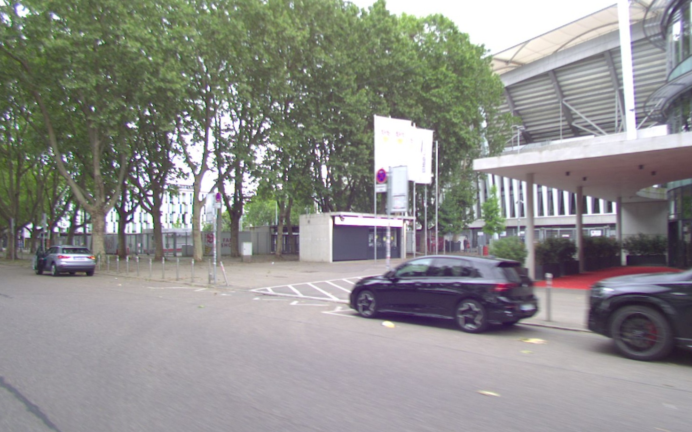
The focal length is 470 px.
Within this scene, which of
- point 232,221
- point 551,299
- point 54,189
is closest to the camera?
point 551,299

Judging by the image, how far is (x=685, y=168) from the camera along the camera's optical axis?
55.0 feet

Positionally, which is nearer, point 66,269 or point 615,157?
point 615,157

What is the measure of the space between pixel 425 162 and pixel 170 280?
20.6 m

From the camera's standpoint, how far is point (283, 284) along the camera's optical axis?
19681 millimetres

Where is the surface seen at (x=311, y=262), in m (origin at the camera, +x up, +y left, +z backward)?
(-3.36, 2.52, -34.88)

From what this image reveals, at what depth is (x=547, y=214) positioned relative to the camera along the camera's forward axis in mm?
63659

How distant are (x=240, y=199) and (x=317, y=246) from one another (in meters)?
13.2

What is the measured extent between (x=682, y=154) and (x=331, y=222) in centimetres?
2305

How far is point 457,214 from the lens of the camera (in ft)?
147

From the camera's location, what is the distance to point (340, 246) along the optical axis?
115ft

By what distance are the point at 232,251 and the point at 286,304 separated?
32489 mm

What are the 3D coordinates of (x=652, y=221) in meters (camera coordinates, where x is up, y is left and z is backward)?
(-0.38, -20.33, -30.30)

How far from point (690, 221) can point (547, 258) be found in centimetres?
830

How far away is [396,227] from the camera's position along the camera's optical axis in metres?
39.7

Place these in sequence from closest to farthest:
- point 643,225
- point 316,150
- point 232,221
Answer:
point 643,225
point 316,150
point 232,221

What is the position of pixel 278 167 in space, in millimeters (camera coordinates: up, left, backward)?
(3606, 5214, -36874)

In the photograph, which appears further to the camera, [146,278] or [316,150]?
[316,150]

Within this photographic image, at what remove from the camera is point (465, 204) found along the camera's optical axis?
53708mm

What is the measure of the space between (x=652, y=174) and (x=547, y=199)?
1920 inches

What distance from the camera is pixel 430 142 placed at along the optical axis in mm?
35862

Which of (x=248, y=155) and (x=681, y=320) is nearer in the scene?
(x=681, y=320)

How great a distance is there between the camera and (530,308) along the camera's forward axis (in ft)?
28.4
